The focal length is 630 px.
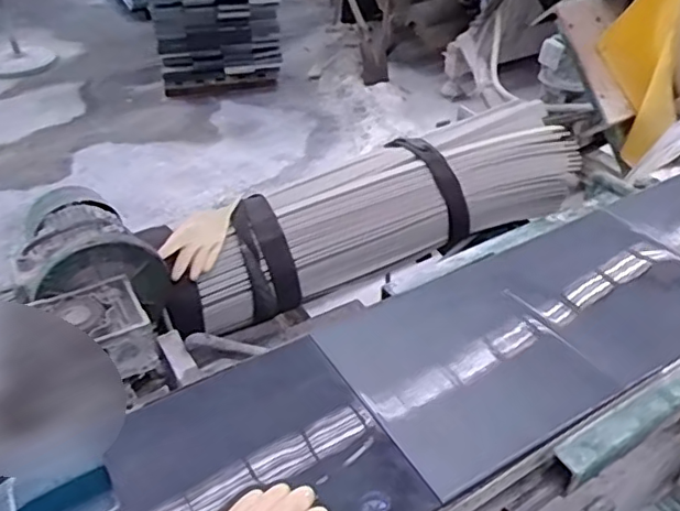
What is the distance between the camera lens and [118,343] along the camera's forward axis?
0.781m

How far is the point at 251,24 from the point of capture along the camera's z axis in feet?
7.492

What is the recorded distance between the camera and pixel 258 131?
7.665 ft

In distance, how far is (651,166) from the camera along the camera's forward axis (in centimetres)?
133.6

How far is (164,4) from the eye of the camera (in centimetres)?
211.9

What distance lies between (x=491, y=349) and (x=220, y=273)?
1.519 feet

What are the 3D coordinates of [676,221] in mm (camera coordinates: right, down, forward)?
(725, -72, 1355)

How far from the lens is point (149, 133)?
7.264 ft

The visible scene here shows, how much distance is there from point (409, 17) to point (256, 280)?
1963mm

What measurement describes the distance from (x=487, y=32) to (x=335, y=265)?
1.703 meters

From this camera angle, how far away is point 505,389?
0.919m

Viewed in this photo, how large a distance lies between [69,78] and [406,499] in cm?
199.3

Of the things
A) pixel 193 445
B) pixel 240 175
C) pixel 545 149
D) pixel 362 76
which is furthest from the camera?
pixel 362 76

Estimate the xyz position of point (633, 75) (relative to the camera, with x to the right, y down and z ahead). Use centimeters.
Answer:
(62.1, -38.1, 133.1)

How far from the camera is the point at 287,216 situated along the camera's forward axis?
45.27 inches

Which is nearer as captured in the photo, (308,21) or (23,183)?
(23,183)

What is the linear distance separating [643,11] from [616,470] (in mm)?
936

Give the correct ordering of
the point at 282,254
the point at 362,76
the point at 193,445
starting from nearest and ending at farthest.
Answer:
the point at 193,445, the point at 282,254, the point at 362,76

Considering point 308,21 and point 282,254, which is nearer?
point 282,254

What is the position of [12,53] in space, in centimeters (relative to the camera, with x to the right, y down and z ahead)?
(-107.3, -66.2, 206.0)

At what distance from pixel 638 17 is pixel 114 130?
5.319 feet

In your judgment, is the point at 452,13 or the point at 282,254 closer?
the point at 282,254

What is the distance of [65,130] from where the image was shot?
2.037 m
